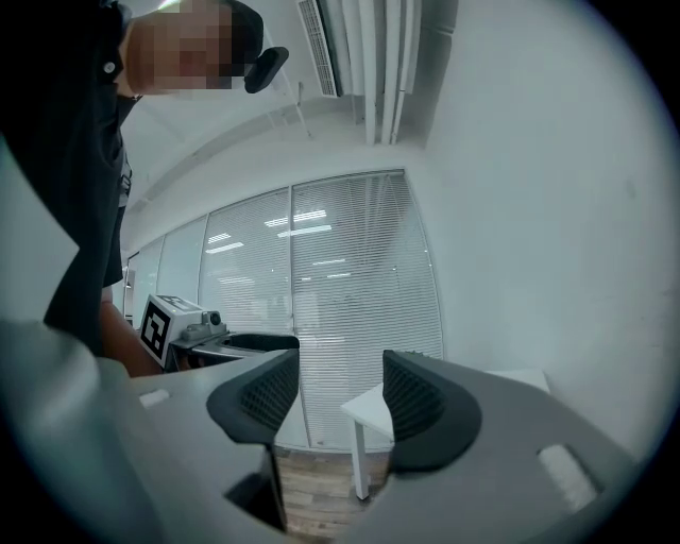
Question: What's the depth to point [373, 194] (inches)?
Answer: Close to 53.6 in.

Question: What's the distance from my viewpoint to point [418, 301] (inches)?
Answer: The camera is 44.5 in from point [418, 301].

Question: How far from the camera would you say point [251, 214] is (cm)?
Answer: Depth: 150.6 cm.

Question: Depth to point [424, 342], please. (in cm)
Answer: 105.9 cm or so.

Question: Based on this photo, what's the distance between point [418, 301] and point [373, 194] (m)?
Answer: 0.989 m or so.

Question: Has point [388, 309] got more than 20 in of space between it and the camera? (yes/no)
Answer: Yes.

